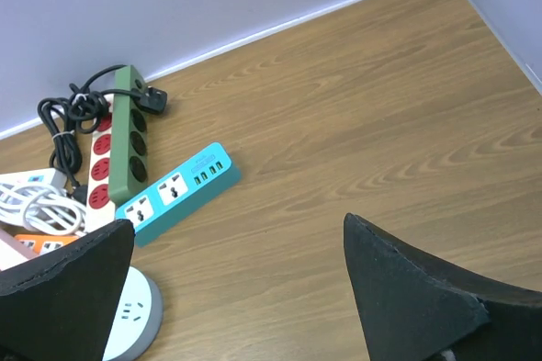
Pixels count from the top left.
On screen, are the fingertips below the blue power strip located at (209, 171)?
yes
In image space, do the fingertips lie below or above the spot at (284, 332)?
above
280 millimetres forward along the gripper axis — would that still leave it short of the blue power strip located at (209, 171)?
no
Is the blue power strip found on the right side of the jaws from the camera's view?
no
